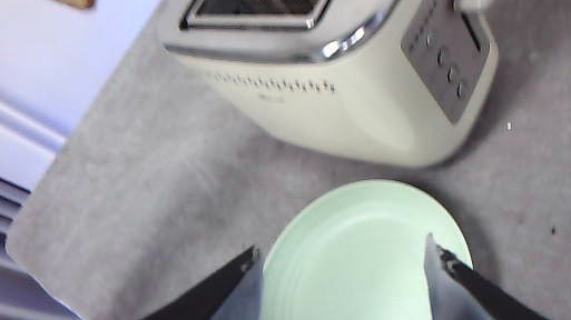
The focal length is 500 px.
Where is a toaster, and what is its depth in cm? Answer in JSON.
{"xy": [352, 55], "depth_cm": 31.7}
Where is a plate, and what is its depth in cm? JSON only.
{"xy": [346, 319], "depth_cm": 42.1}
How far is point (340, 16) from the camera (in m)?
0.322
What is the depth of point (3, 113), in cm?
132.2
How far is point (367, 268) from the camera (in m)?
0.433
